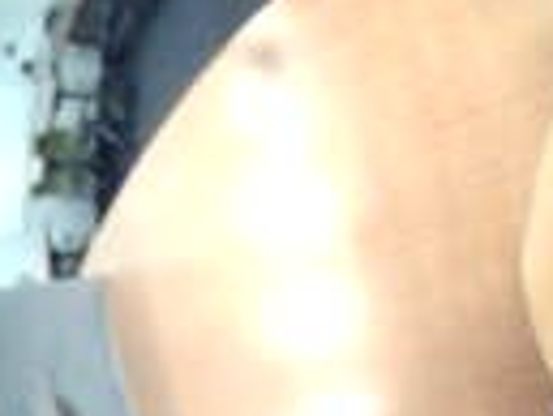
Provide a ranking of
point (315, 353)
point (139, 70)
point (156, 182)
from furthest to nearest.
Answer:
point (139, 70) → point (156, 182) → point (315, 353)

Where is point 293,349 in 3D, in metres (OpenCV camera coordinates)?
(0.007, 0.063, 0.139)

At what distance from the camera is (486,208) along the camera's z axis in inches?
3.42

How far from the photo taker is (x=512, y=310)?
78mm

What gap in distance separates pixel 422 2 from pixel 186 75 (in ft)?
6.645

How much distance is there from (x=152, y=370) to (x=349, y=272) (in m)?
0.215

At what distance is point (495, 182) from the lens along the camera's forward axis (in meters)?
0.086

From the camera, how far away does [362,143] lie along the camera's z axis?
120mm

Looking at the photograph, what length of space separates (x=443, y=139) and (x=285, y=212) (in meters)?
0.073

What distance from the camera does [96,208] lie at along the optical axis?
298.8cm

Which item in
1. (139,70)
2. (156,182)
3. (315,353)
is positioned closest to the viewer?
(315,353)

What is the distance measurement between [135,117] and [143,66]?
41.6cm

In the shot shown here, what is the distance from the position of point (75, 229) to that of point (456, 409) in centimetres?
329.2

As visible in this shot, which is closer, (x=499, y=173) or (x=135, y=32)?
(x=499, y=173)

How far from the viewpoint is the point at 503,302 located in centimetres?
8.0

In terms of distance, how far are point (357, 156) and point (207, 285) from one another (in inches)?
4.53

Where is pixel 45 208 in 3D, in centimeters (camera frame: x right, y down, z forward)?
(-206.0, -7.4, 268.0)

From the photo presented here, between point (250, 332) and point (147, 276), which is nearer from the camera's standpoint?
point (250, 332)

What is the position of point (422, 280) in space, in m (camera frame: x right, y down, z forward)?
(0.047, 0.023, 0.100)

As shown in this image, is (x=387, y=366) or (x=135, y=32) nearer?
(x=387, y=366)

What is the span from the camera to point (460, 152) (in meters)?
0.094

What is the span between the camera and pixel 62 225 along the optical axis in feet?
8.950

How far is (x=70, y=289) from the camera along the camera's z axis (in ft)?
1.033
